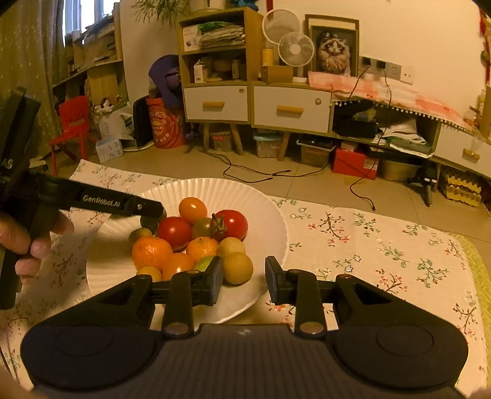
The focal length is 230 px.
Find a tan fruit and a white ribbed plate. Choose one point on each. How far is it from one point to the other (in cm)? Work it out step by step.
Tan fruit: pixel (237, 265), depth ≈ 17.9 cm
White ribbed plate: pixel (110, 263), depth ≈ 20.8 cm
Difference across the image ≈ 13.8 cm
Depth difference = 20.8 - 17.9 = 2.9 cm
Straight-line distance = √(difference across the image² + depth difference²) = √(13.8² + 2.9²) = 14.1 cm
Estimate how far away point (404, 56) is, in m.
0.78
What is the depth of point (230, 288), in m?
0.19
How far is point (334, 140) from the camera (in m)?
1.03
